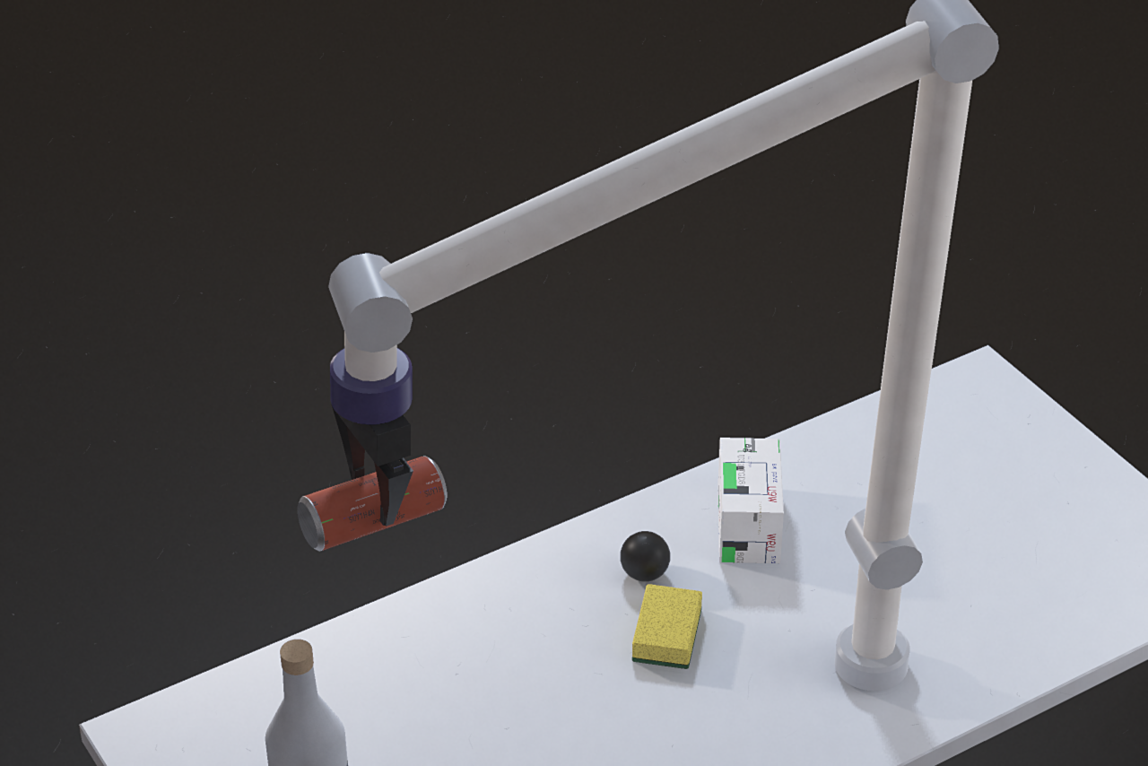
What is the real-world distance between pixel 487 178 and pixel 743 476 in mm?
1982

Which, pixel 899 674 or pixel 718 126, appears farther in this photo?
pixel 899 674

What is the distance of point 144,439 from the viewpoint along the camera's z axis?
410.1 centimetres

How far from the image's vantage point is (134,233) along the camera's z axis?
14.924 ft

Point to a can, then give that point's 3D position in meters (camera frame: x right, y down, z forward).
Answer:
[362,506], at (-0.195, 0.114, 2.285)

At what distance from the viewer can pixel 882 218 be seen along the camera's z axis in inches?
180.29

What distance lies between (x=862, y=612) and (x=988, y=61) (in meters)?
0.684

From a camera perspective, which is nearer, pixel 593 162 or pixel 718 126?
pixel 718 126

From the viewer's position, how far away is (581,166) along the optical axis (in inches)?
185.57

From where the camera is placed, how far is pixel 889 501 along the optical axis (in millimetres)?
2491

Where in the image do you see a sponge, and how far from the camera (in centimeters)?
[666,626], 268.1 centimeters

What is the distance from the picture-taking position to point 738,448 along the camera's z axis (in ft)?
9.295

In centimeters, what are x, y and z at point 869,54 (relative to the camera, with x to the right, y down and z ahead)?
(25.8, -28.7, 215.4)

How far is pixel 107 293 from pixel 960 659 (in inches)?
85.92

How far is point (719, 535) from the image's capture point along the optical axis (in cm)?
279.8

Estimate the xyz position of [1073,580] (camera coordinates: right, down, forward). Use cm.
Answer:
(56.1, 22.2, 277.5)

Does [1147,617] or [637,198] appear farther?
[1147,617]

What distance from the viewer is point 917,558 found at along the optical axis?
2.536m

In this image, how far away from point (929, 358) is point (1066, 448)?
0.627 meters
